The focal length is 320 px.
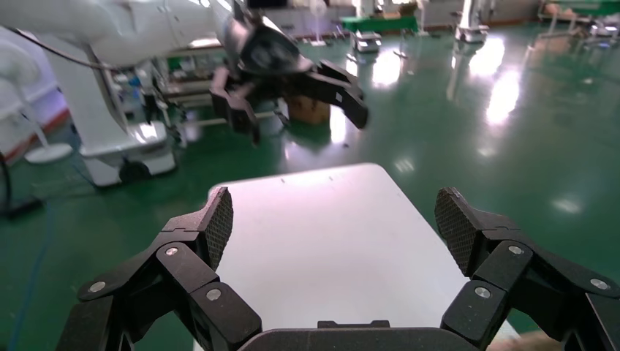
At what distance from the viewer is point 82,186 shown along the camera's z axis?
2151 millimetres

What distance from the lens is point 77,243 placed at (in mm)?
1704

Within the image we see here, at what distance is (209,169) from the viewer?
2.26m

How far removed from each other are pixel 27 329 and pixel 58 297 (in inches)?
5.85

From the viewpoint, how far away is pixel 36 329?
1.30 metres

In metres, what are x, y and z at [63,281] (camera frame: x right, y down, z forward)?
(-1.179, 0.487, 1.495)

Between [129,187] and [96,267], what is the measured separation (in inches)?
27.23

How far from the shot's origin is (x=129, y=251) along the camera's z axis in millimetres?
1650

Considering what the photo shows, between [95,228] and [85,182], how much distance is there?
0.59m

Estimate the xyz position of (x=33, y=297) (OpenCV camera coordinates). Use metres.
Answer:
(-1.256, 0.533, 1.427)

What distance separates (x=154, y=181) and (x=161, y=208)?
1.059 feet

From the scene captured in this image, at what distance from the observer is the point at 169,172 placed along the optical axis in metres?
2.26

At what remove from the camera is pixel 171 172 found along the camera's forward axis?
7.380 ft

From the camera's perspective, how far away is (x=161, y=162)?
2150 millimetres

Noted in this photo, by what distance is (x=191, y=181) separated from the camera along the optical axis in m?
2.15

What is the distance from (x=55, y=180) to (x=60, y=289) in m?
1.12

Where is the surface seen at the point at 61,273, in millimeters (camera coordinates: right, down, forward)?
(-1220, 460, 1533)

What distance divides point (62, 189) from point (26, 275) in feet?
2.57
